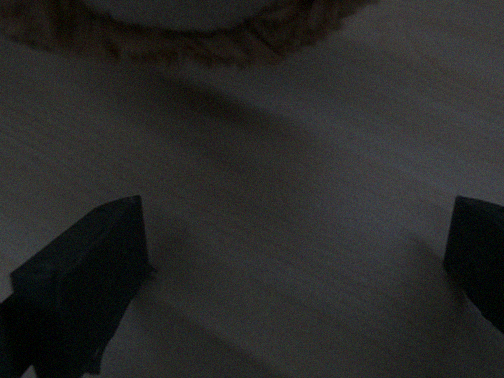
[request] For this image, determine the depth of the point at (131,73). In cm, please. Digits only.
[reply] 13.5
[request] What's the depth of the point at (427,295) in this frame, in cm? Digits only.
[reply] 9.4
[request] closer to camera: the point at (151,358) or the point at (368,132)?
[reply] point at (151,358)
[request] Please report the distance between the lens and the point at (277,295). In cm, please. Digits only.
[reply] 9.6
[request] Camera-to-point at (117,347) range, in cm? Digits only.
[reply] 9.2
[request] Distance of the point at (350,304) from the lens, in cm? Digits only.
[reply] 9.4
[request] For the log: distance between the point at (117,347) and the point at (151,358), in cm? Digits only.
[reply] 1.0
